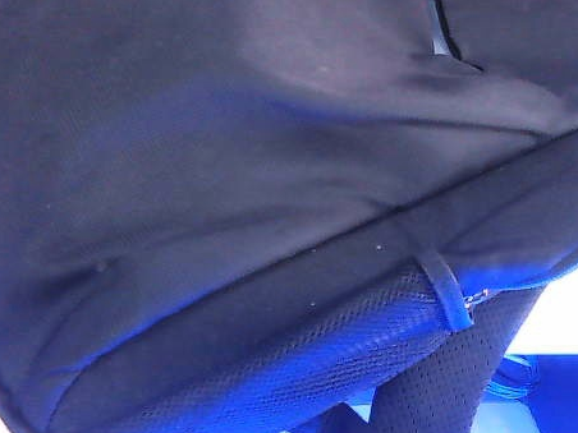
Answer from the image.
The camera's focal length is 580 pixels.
> Checking: how far is point <381, 33> from my camera right now (millimeters)?
~334 mm
> depth from camera for point <464, 49>
I need it in millimeters.
~361 mm
> What's the camera depth reading for point <492, 312> (millimeters)?
~291 mm
> Estimate how far from the lens point <361, 24> is. I need it in millimeters.
~330 mm
> What depth would a depth sensor at the camera report for point <460, 252> (millimeters)?
~255 mm
> Camera-to-point <475, 235> range (millimeters)?
~259 mm
